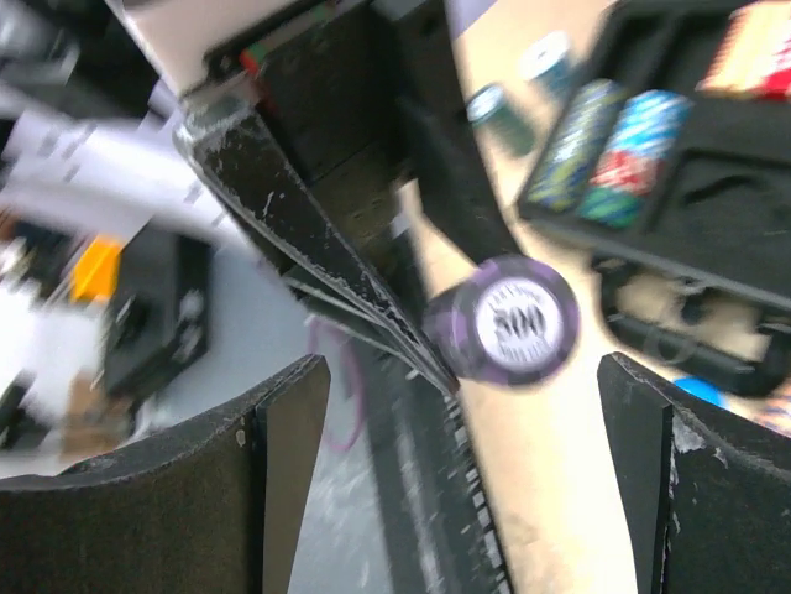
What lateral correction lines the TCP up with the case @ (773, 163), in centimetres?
right: 19.1

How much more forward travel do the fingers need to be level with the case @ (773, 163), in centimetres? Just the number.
19.4

